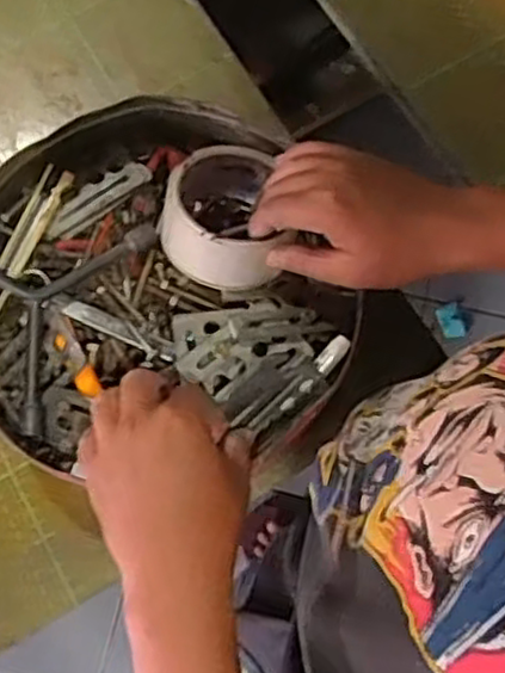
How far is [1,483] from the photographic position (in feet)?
1.864

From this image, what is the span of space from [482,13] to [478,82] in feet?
0.211

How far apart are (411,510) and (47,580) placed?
280 millimetres

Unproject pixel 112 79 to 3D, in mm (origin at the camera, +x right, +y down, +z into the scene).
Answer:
(-112, -206, 652)

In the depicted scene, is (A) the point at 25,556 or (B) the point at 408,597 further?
(A) the point at 25,556

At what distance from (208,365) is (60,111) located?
0.256m

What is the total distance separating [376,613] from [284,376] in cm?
17.3

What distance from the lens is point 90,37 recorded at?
26.03 inches

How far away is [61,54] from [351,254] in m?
0.319

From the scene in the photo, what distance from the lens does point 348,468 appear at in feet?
1.568

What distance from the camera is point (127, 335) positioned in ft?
1.842

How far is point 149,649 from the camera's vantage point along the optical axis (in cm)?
41.0

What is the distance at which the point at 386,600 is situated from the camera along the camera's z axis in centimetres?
37.3

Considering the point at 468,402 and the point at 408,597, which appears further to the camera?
the point at 468,402

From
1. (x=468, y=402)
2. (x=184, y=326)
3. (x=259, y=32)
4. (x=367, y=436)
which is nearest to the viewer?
(x=468, y=402)

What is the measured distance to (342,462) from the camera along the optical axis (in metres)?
0.491

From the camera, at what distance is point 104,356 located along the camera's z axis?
550mm

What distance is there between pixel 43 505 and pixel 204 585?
18.7 cm

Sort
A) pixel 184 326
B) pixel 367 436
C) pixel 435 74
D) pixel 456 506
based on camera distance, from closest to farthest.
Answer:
pixel 456 506
pixel 367 436
pixel 184 326
pixel 435 74

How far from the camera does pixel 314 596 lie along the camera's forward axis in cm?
46.6

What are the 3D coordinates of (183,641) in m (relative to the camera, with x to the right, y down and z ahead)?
(-0.034, 0.146, 0.412)

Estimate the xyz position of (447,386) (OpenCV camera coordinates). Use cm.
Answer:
(10.0, 2.5, 44.0)
